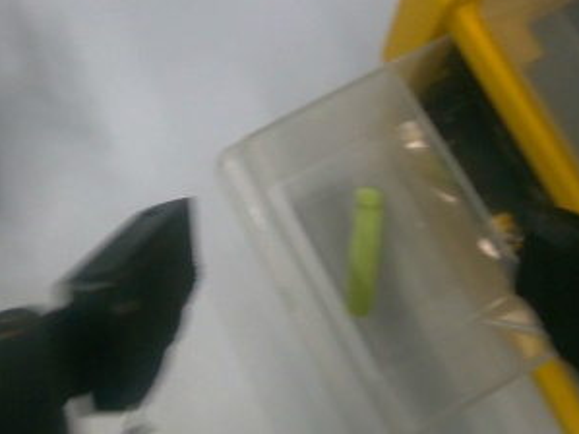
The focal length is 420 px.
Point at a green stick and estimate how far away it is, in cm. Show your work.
Pixel: (365, 250)
Endpoints: (358, 316), (371, 189)
Apparent size = √((371 - 358)² + (316 - 189)²) = 128 px
True size ≈ 6.6 cm
Depth = focal length × true size / apparent size = 420 × 6.6 / 128 = 21.7 cm
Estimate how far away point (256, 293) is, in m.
0.241
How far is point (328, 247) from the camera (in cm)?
24.7
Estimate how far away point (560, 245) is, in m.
0.076
